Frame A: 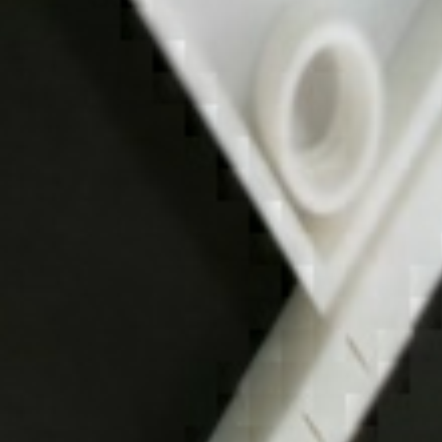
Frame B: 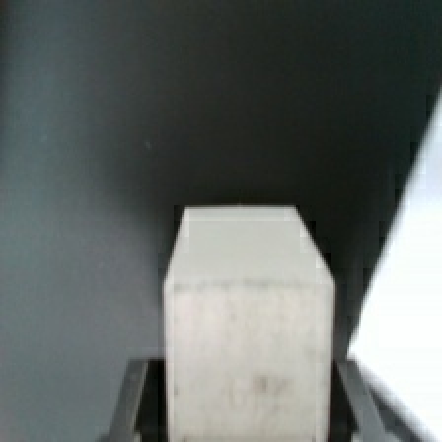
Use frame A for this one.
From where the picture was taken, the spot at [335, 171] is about 20.2 centimetres away.
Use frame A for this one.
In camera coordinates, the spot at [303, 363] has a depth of 21.0 centimetres.
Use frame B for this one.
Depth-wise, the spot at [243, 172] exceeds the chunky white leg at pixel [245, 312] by 3.2 centimetres.
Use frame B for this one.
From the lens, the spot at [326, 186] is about 8.9 centimetres away.
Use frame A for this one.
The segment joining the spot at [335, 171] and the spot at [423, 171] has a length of 2.7 centimetres.
